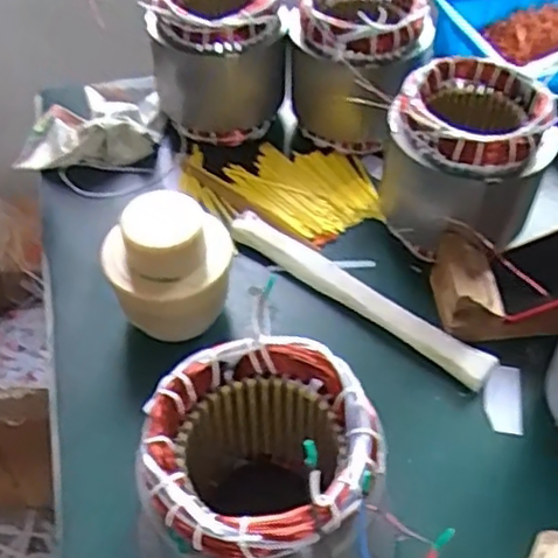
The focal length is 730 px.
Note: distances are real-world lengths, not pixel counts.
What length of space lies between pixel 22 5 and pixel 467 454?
110.8cm

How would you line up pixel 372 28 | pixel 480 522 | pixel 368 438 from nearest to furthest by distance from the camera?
pixel 368 438 → pixel 480 522 → pixel 372 28

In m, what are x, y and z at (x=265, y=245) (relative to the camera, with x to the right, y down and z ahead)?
(-0.013, -0.034, 0.737)

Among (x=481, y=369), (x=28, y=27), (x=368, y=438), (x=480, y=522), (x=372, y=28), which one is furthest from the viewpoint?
(x=28, y=27)

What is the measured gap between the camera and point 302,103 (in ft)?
2.693

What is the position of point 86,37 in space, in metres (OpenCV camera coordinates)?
(-0.325, -0.408, 1.246)

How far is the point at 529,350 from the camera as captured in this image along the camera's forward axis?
679 millimetres

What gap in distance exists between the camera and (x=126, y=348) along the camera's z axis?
72.4 cm

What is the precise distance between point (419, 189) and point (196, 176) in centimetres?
25.3

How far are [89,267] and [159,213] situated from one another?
0.189 metres

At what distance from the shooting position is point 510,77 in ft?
2.292

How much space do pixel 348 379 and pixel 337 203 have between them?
14.06 inches

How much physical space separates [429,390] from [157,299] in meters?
0.256

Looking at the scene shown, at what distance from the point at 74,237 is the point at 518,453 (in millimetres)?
493

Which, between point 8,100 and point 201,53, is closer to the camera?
point 201,53

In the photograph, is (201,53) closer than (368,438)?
No

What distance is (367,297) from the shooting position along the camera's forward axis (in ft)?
2.266

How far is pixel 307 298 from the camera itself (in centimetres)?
72.7

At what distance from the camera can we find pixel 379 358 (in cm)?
68.1

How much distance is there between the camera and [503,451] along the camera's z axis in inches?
24.47

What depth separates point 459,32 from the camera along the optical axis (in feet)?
2.763

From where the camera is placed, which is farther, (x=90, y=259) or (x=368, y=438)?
(x=90, y=259)

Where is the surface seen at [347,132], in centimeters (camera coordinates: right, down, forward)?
(7.6, -16.2, 80.9)
